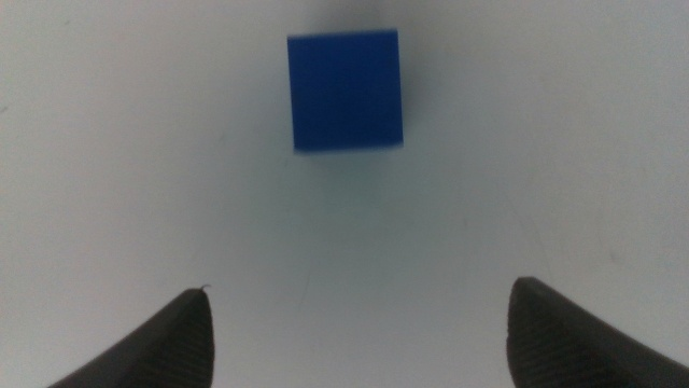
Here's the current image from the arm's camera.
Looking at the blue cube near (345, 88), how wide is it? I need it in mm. 49 mm or so.
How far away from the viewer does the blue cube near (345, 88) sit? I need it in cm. It's roughly 21.6 cm from the lens.
